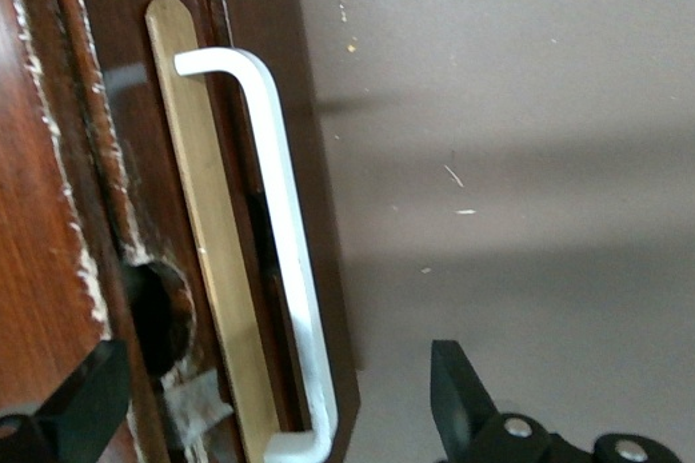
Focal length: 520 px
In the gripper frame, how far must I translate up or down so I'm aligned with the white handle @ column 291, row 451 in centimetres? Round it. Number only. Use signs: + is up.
-6

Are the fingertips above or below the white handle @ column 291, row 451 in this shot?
Above

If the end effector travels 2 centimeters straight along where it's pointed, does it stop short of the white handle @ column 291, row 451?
Yes

